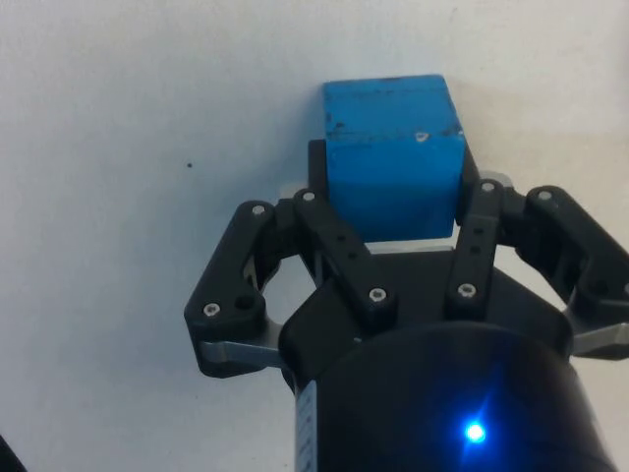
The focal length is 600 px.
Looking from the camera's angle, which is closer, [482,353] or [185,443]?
[482,353]

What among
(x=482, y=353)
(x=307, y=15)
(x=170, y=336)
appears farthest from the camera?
(x=170, y=336)

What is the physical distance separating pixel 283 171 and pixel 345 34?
0.234 feet

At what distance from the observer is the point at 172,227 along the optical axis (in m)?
0.31

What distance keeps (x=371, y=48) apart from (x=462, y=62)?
0.126 feet

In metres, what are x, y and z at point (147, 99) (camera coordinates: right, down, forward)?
(-0.073, -0.063, 0.260)

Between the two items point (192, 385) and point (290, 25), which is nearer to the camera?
point (290, 25)

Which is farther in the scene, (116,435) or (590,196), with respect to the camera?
(116,435)

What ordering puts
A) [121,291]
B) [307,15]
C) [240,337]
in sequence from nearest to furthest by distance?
[240,337]
[307,15]
[121,291]

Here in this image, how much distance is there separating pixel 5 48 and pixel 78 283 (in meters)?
0.14

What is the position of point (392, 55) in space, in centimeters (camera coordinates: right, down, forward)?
(3.1, -7.8, 24.6)

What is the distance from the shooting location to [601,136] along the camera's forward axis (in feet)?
0.89

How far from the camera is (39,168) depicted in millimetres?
285

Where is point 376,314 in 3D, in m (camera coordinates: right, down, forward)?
(0.013, 0.015, 0.132)

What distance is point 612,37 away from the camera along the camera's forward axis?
24.0 centimetres

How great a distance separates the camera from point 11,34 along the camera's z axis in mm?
241

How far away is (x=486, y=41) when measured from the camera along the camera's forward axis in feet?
0.79

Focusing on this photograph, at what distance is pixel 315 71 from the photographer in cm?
25.1

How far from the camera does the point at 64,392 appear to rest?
408mm

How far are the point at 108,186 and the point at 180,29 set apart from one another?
0.09 m

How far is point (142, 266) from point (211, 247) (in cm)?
4.2

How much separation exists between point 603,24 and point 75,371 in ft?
1.16

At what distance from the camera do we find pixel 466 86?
25.5 centimetres
